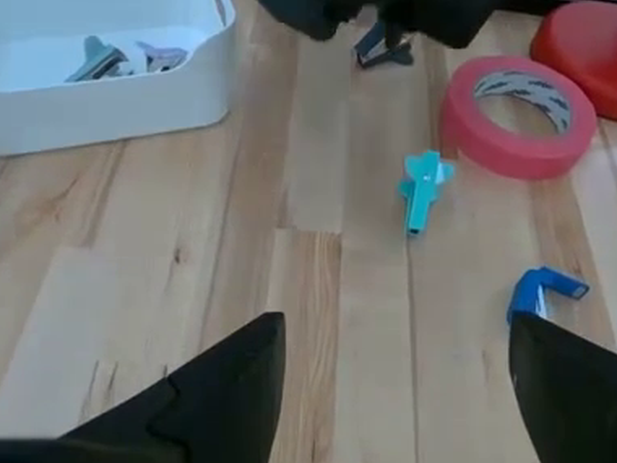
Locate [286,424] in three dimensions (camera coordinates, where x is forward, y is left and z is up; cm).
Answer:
(27.7, 1.1, -10.2)

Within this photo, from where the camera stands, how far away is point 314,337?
0.306 meters

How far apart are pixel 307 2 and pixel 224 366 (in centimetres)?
26.2

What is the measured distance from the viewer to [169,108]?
370mm

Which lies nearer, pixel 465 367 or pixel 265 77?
pixel 465 367

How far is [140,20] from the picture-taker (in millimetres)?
441

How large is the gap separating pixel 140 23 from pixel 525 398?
44.0cm

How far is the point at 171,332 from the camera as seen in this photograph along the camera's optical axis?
0.304m

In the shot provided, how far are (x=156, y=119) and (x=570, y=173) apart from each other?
0.311 metres

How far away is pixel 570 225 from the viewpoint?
36.6 centimetres

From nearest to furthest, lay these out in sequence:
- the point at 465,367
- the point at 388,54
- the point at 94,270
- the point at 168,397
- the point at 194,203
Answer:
the point at 168,397
the point at 465,367
the point at 94,270
the point at 194,203
the point at 388,54

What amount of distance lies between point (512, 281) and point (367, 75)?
0.215m

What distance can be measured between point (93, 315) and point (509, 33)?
44.1 centimetres

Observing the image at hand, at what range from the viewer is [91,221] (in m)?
0.345

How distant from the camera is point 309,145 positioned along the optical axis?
395 mm

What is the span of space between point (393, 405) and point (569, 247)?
174 millimetres

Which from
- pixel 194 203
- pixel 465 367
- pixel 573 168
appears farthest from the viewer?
pixel 573 168

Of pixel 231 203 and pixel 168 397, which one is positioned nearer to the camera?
pixel 168 397

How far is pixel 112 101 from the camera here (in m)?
0.353

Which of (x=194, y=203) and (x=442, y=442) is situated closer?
(x=442, y=442)

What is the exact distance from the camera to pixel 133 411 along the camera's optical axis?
0.066 metres

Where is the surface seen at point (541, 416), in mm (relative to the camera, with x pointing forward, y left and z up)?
(87, -41, -32)

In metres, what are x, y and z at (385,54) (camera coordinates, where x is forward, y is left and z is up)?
(0.452, -0.067, 0.152)
